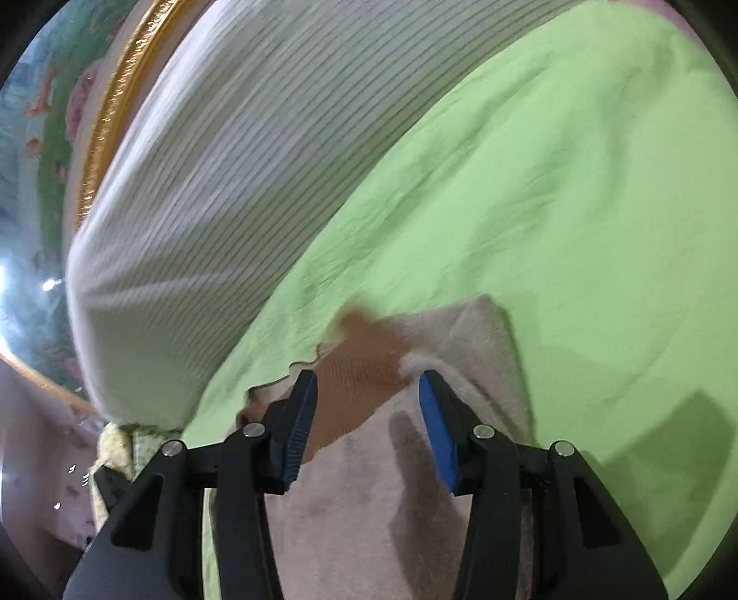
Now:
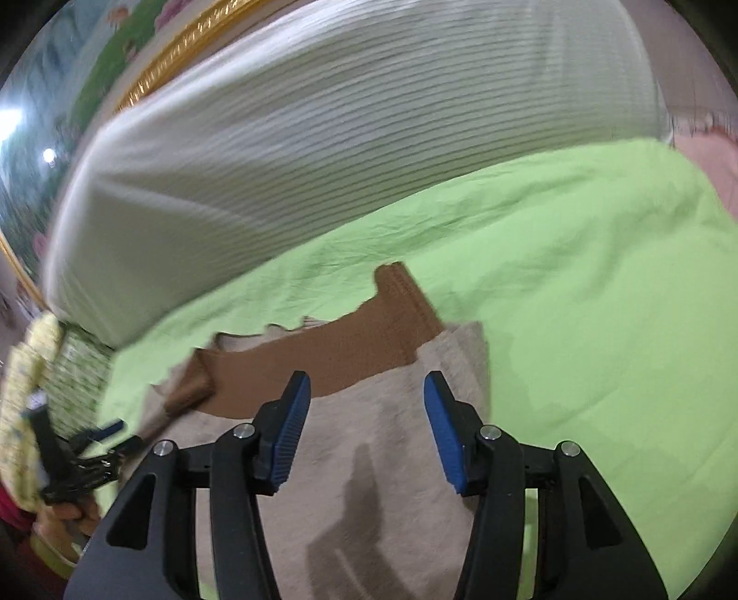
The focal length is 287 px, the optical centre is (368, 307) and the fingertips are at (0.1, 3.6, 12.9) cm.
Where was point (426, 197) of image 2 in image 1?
[382, 170]
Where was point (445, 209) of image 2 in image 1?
[407, 174]
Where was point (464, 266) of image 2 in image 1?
[450, 229]
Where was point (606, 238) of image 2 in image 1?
[596, 128]
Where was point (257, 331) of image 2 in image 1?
[284, 373]
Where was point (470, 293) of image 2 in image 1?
[467, 259]
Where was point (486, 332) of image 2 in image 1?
[500, 300]
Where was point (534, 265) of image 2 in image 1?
[528, 194]
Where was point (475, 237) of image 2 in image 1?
[450, 190]
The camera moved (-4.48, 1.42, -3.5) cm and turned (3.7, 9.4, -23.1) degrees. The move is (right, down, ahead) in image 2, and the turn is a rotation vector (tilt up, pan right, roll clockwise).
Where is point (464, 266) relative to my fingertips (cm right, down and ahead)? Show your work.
Match in image 1: (450, 229)
Lens distortion: small
Corrected for the turn = (450, 229) rotated by (-3.7, -9.4, 23.1) degrees = (420, 278)
Disparity in x = 420 − 464 = -44 px
Pixels from centre = 420 − 368 = 52 px
Depth = (focal length × move right − pixels from centre × move ahead) / disparity = (287 × (-4.48) − 52 × (-3.5)) / (-44) = (-1285.76 − (-182)) / (-44) = -1103.76 / (-44) = 25.1 cm
Right of the camera ≈ 8.8 cm
Down from the camera ≈ -3.8 cm
From the fingertips = (right, down, depth) − fingertips = (8.8, -3.8, 25.1) − (0.1, 3.6, 12.9) = (8.7, -7.4, 12.2) cm
Would the fingertips close on that exact spot? no
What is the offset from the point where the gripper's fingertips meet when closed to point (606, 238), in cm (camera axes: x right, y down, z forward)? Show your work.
Match in image 1: (596, 128)
Lens distortion: too large to triangulate
Estimated depth ≈ 18.9 cm
Right of the camera ≈ 21.7 cm
Down from the camera ≈ -6.3 cm
From the fingertips = (right, down, depth) − fingertips = (21.7, -6.3, 18.9) − (0.1, 3.6, 12.9) = (21.6, -9.9, 6.0) cm
Would the fingertips close on that exact spot? no
